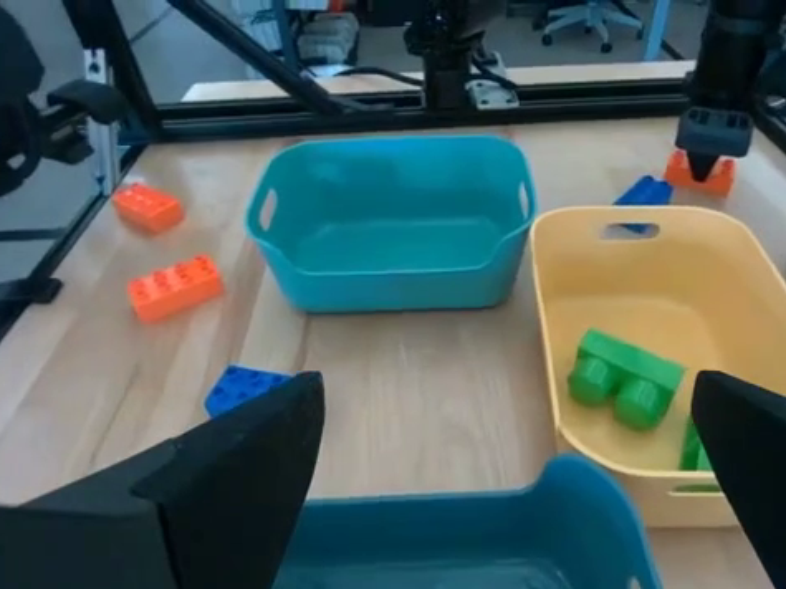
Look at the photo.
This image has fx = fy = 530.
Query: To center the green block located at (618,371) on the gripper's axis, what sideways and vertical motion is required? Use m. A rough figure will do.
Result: In the gripper's frame, pointing the fingers straight at the green block located at (618,371) calls for a shift of 0.08 m to the right and 0.10 m down.
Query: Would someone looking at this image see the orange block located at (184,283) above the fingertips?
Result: Yes.
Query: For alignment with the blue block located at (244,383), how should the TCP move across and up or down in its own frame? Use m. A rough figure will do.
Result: The alignment correction needed for the blue block located at (244,383) in the end effector's frame is 0.14 m to the left and 0.11 m down.
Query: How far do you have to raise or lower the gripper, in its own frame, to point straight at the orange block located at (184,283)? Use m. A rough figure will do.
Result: For the arm to point straight at the orange block located at (184,283), its up/down shift in the end effector's frame is 0.07 m down.
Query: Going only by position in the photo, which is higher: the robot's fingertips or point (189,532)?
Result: The robot's fingertips are higher in the photo.
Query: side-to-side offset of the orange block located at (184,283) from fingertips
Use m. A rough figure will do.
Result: It comes to 0.22 m to the left.
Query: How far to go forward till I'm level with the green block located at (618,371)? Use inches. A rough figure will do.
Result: The green block located at (618,371) is 7 in ahead.
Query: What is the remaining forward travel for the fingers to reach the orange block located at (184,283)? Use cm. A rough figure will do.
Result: 28 cm more.
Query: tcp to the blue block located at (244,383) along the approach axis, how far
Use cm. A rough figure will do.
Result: 19 cm more.
